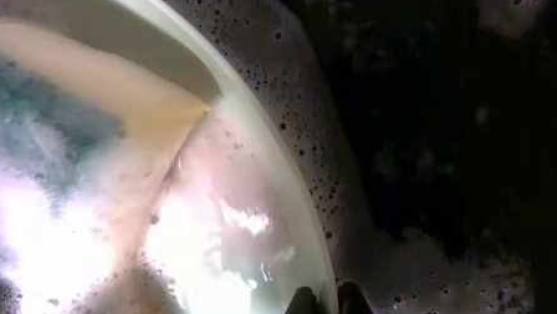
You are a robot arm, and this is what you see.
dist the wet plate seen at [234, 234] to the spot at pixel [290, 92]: 3.9 centimeters
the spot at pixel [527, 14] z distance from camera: 8.7 centimeters
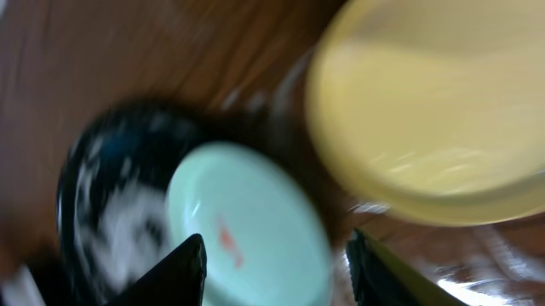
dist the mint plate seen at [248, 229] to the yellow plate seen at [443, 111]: 19.4 centimeters
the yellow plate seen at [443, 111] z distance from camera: 20.2 centimeters
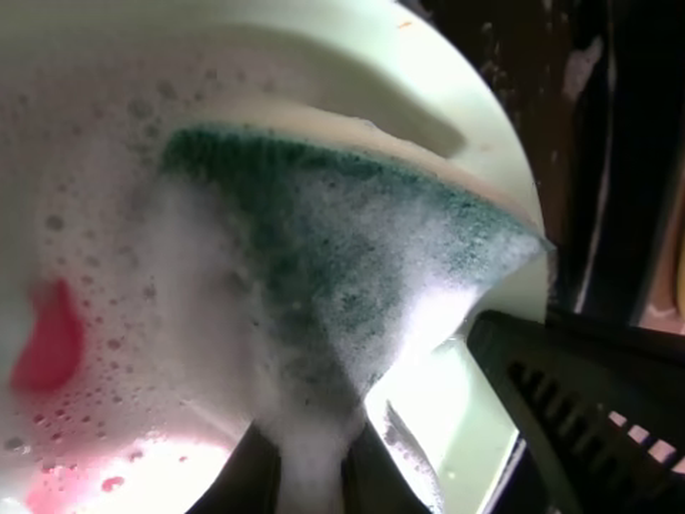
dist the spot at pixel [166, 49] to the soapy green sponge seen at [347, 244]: 4.5 centimeters
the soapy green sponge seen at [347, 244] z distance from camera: 8.4 centimeters
